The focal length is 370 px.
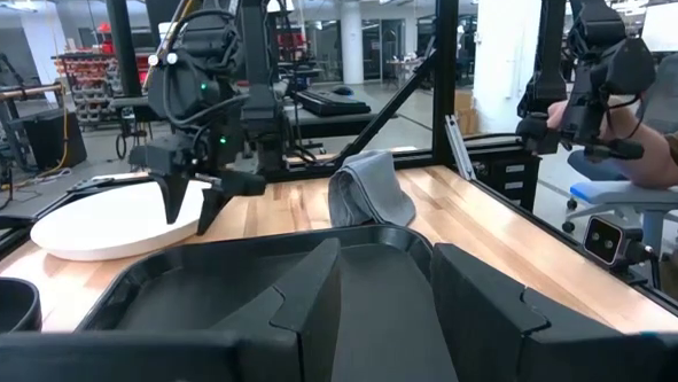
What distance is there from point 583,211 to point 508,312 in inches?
113.28

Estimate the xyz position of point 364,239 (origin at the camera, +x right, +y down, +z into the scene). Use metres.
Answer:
(0.034, 0.063, 0.491)

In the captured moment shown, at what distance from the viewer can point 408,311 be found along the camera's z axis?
1.192ft

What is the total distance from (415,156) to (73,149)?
410.8 cm

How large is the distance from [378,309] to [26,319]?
0.281 metres

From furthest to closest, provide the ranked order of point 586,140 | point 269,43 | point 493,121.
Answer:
1. point 493,121
2. point 269,43
3. point 586,140

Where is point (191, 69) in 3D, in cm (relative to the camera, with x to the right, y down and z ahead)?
(-16.8, -13.9, 42.8)

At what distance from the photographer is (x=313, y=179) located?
0.770 meters

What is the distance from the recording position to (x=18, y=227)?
576mm

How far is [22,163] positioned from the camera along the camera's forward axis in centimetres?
362.7

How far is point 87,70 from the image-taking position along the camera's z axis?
14.023 ft

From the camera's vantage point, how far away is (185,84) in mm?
431

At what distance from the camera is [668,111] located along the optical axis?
6.939 feet

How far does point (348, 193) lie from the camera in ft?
1.820

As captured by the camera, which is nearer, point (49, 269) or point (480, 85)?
point (49, 269)

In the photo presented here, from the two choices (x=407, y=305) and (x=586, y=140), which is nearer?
(x=407, y=305)

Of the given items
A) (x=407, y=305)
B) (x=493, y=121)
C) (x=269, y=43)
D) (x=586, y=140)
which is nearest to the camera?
(x=407, y=305)

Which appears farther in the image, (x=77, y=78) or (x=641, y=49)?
(x=77, y=78)

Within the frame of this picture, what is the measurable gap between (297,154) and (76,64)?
4.609 meters

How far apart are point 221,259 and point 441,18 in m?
0.595

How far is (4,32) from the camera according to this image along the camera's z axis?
4066 mm

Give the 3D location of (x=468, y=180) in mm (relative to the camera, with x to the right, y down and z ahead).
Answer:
(252, -20, 712)

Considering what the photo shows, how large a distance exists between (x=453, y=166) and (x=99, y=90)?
482.7cm
